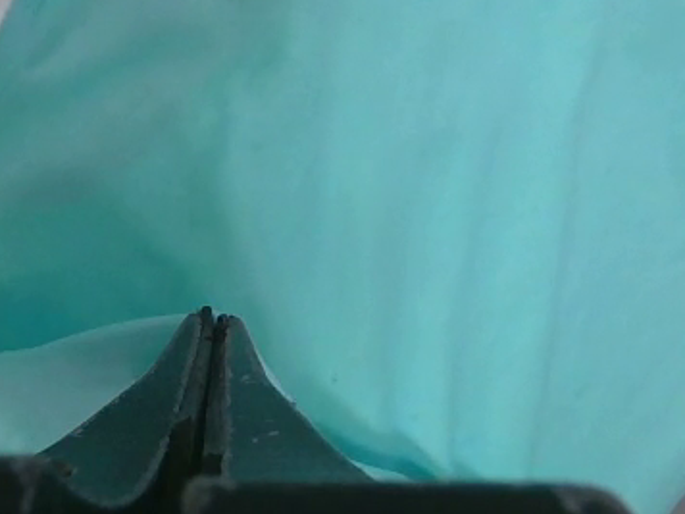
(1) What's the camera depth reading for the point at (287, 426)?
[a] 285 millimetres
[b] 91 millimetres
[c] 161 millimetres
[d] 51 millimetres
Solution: b
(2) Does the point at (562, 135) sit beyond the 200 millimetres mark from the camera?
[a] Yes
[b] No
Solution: a
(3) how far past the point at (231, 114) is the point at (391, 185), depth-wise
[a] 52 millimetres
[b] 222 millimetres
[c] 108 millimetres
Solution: a
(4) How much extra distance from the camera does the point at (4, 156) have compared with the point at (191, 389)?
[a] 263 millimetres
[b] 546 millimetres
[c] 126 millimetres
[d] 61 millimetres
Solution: c
